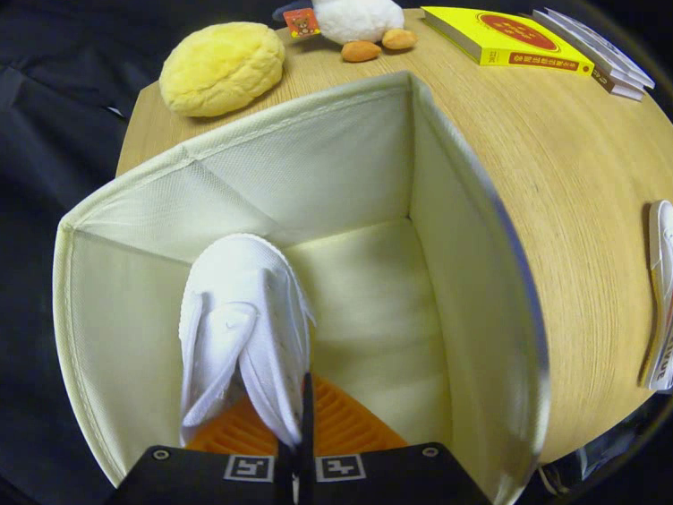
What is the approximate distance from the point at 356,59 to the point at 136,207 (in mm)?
344

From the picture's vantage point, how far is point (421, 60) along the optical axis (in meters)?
0.296

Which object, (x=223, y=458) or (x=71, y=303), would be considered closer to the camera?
(x=223, y=458)

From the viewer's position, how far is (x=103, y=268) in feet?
0.455

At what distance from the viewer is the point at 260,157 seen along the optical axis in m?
0.125

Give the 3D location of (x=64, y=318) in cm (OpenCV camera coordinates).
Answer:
(-14.4, 4.0, 10.3)

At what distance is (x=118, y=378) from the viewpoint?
123mm

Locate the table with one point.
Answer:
(572,185)

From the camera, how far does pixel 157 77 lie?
1.809ft

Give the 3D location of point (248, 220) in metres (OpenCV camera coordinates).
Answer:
(-0.056, -0.024, 0.182)

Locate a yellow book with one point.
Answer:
[504,38]

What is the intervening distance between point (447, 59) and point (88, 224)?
0.440 m

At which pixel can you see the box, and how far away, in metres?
(142,346), 0.152 metres

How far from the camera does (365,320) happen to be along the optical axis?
233 millimetres

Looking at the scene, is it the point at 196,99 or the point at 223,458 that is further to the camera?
the point at 196,99

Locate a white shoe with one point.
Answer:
[240,329]

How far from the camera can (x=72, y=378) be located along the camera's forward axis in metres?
0.093

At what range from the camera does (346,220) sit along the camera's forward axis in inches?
8.76

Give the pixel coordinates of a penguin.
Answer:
[344,3]

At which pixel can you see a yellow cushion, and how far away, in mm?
(222,70), 243 mm

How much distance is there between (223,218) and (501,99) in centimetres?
34.2

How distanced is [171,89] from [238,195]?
243 millimetres

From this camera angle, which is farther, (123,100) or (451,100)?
(123,100)
